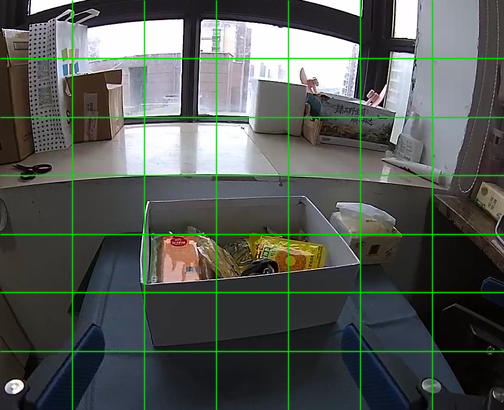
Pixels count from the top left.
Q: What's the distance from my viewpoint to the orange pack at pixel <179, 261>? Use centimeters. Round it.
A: 39 centimeters or so.
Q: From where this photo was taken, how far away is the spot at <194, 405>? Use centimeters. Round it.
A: Maybe 28 centimeters.
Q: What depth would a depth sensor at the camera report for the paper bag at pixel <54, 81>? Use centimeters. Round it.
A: 61 centimeters from the camera.
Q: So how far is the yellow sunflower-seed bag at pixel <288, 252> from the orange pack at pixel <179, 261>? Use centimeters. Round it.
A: It's about 17 centimeters.
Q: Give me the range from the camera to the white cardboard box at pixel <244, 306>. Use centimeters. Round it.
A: Around 34 centimeters.
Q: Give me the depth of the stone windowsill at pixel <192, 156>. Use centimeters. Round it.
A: Its depth is about 66 centimeters.
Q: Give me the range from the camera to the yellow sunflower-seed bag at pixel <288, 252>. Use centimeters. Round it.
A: It's roughly 45 centimeters from the lens.
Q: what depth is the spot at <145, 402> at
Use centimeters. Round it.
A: About 27 centimeters from the camera.
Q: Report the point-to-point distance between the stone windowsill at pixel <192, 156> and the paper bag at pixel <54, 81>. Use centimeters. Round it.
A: That's roughly 46 centimeters.
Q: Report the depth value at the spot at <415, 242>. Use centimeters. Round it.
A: The depth is 78 centimeters.
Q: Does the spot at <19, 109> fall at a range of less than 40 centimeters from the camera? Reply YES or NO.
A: NO
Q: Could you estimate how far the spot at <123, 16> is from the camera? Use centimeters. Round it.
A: The camera is 80 centimeters from the spot at <123, 16>.
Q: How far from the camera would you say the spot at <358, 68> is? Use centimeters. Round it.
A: 108 centimeters, roughly.
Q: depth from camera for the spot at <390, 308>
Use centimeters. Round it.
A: Estimated at 45 centimeters.
